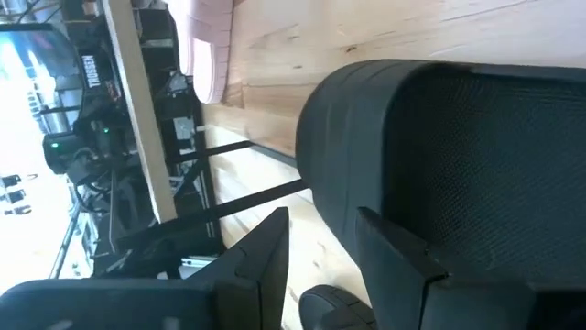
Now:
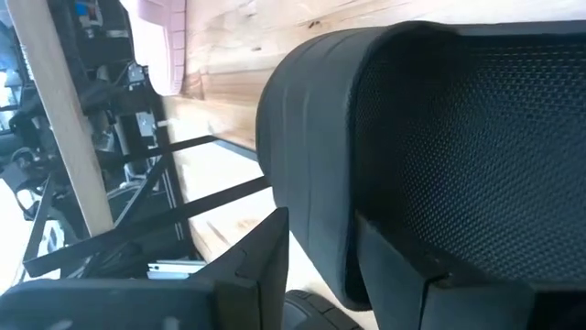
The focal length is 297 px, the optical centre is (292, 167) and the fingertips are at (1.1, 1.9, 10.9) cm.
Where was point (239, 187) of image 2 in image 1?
[274, 189]
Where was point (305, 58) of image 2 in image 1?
[347, 82]
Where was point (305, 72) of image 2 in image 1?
[346, 94]
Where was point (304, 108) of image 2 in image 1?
[344, 124]
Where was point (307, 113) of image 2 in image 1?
[347, 127]
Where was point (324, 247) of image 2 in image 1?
[354, 244]
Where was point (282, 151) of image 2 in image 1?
[321, 159]
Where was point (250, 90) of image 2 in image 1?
[289, 102]
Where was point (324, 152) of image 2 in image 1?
[360, 159]
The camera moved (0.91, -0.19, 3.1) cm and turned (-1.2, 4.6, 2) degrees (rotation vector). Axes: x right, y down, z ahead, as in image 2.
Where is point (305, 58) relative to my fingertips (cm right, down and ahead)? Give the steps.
Same point in image 1: (347, 82)
Lens distortion: small
With the camera's turn undone = (347, 82) rotated by (1.2, -4.6, -2) degrees = (320, 75)
Disparity in y = 75 - 58 = 17 px
Pixels from centre = 75 - 167 = -92 px
Depth = (focal length × move down - pixels from centre × move ahead) / disparity = (297 × (-0.19) - (-92) × 3.1) / 17 = (-56.43 - (-285.2)) / 17 = 228.77 / 17 = 13.5 cm
Right of the camera = (x - centre x) × depth / focal length = (305 - 292) × 13.5 / 297 = 0.6 cm
Down from the camera = (y - centre y) × depth / focal length = (58 - 167) × 13.5 / 297 = -5.0 cm
Offset = (right, down, depth) - fingertips = (0.6, -5.0, 13.5) - (1.1, 1.9, 10.9) = (-0.5, -6.9, 2.6) cm
If I closed now, would that point be between the fingertips? no
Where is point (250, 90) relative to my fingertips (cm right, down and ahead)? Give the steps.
Same point in image 1: (289, 102)
Lens distortion: small
With the camera's turn undone = (289, 102) rotated by (1.2, -4.6, -2) degrees = (263, 96)
Disparity in x = 263 - 250 = 13 px
Pixels from centre = 263 - 292 = -29 px
Depth = (focal length × move right - pixels from centre × move ahead) / disparity = (297 × 0.91 - (-29) × 3.1) / 13 = (270.27 - (-89.9)) / 13 = 360.17 / 13 = 27.7 cm
Right of the camera = (x - centre x) × depth / focal length = (250 - 292) × 27.7 / 297 = -3.9 cm
Down from the camera = (y - centre y) × depth / focal length = (90 - 167) × 27.7 / 297 = -7.2 cm
Offset = (right, down, depth) - fingertips = (-3.9, -7.2, 27.7) - (1.1, 1.9, 10.9) = (-5.0, -9.1, 16.8) cm
If I closed now, would that point be between the fingertips? no
